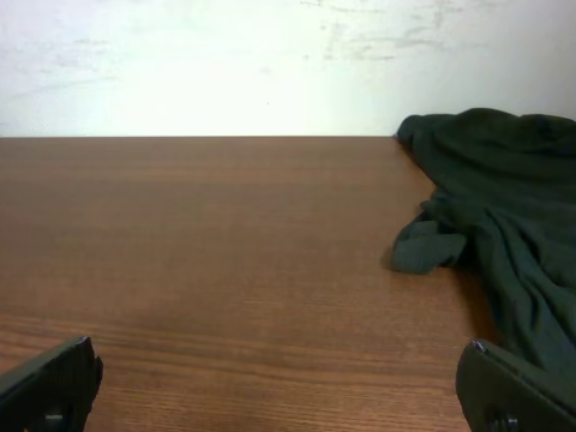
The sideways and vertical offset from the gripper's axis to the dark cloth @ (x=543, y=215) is 26.1 centimetres to the right and 8.8 centimetres down.
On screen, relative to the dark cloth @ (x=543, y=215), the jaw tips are lower.
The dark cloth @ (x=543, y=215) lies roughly 39.2 centimetres from the fingertips.
